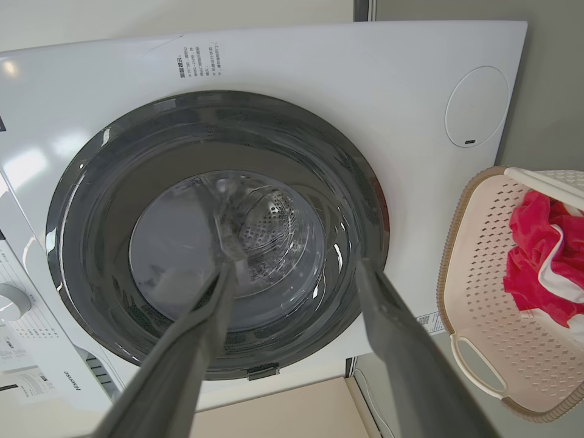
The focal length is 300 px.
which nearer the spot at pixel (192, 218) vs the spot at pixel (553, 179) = The spot at pixel (553, 179)
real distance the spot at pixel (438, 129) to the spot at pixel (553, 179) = 197 mm
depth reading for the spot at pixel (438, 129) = 478 mm
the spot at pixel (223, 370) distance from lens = 539 mm
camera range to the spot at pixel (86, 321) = 432 mm
